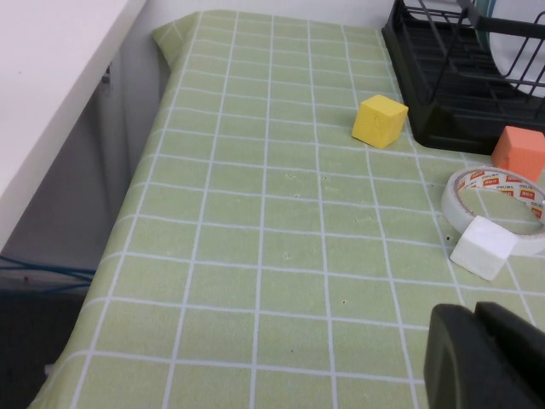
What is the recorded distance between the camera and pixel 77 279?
3.663 ft

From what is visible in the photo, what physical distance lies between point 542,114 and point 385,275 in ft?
1.10

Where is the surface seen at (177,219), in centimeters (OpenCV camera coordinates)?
(-7.2, 0.6, 40.2)

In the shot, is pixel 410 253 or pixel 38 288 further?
pixel 38 288

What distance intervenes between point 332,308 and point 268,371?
67 mm

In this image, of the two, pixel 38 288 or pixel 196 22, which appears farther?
pixel 38 288

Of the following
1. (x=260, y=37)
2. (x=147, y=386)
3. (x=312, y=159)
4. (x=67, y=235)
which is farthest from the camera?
(x=67, y=235)

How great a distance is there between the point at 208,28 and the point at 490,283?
1.664 ft

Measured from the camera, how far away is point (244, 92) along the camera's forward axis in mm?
578

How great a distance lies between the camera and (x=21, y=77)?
1.580 feet

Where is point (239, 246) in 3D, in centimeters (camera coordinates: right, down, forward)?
(-2.3, 2.6, 38.6)

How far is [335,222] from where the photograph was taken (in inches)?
16.51

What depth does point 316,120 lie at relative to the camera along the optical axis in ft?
1.80

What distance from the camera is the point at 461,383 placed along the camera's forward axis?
3.14 inches

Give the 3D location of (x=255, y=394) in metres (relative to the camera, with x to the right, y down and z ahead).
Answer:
(-0.008, 0.104, 0.296)

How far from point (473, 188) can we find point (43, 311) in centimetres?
104.3

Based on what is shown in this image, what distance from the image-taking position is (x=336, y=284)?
36.7cm

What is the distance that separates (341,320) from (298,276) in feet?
0.15

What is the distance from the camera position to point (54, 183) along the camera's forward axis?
3.063 ft

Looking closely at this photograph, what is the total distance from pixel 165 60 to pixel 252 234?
0.53m

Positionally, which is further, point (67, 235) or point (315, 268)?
point (67, 235)

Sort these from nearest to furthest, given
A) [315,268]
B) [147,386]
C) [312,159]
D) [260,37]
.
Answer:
[147,386]
[315,268]
[312,159]
[260,37]

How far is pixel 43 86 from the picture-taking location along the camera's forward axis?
1.553 feet
